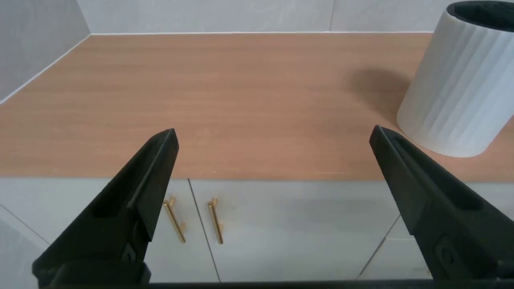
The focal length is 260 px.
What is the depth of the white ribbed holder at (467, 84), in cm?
37.6
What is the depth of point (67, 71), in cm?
67.3
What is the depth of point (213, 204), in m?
0.474
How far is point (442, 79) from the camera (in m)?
0.387
